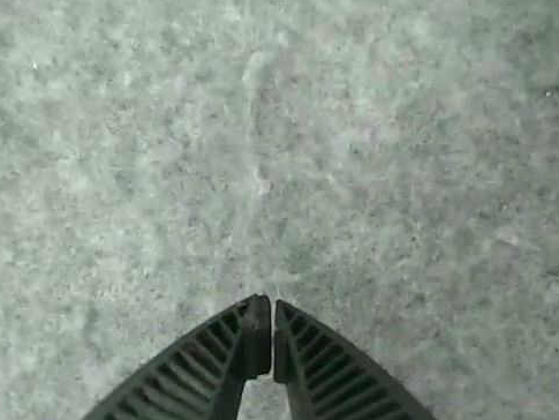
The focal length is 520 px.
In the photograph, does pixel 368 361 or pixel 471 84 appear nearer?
pixel 368 361

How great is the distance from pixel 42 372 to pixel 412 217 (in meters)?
0.107

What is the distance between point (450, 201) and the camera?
0.453 feet

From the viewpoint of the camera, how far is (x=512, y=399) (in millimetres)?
130

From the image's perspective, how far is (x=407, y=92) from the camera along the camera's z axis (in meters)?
0.143

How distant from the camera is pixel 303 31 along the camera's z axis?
148mm

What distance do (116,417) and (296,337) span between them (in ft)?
0.134

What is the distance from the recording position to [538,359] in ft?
0.429

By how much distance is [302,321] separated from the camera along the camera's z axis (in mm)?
120

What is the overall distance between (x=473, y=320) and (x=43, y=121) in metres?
0.129

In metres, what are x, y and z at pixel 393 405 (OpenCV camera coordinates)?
(0.021, 0.036, 0.093)

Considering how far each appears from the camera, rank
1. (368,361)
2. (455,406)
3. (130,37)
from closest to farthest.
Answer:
(368,361)
(455,406)
(130,37)

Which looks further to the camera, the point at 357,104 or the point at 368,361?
the point at 357,104

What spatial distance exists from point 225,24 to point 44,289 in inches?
3.46

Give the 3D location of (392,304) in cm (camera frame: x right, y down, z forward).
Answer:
(3.0, 2.5, 13.6)

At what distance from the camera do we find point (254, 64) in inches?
5.81

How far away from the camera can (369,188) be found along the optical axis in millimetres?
140

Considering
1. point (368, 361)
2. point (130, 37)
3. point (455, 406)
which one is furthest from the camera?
point (130, 37)

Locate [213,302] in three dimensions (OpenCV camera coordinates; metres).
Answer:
(-0.018, 0.025, 0.140)

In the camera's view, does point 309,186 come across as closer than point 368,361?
No

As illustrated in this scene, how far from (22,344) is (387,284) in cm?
9.9

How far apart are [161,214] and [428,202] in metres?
0.072

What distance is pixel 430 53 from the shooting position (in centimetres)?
14.4
